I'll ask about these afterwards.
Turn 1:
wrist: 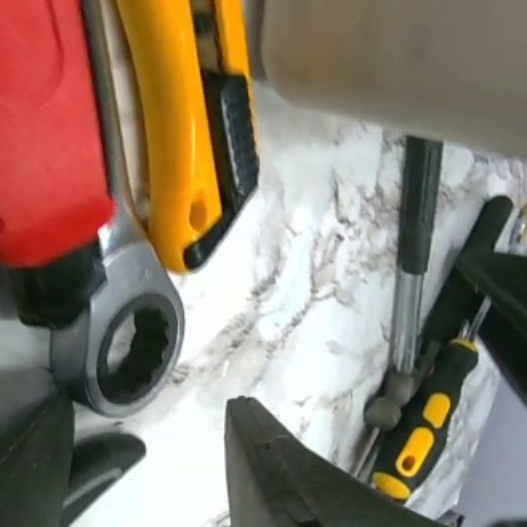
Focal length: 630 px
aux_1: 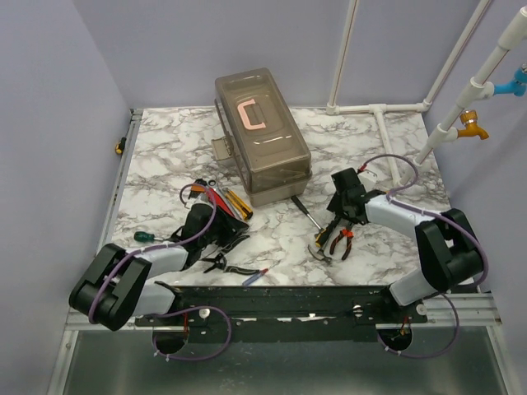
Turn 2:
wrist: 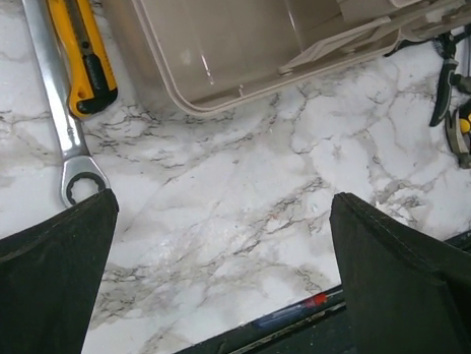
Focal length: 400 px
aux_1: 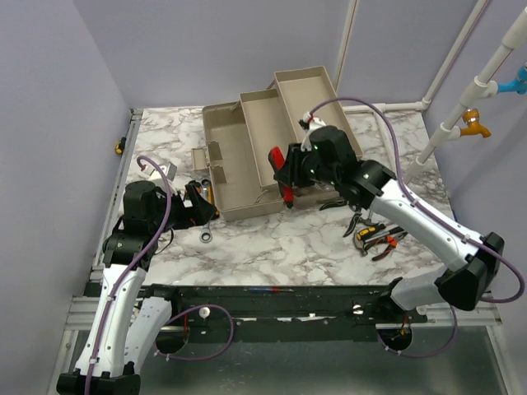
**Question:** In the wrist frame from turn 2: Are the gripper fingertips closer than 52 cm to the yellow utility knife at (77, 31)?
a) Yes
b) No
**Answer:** a

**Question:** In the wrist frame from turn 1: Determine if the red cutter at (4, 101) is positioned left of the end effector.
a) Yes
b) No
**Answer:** a

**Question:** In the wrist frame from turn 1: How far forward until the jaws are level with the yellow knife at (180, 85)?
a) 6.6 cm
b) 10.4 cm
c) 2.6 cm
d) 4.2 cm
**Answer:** d

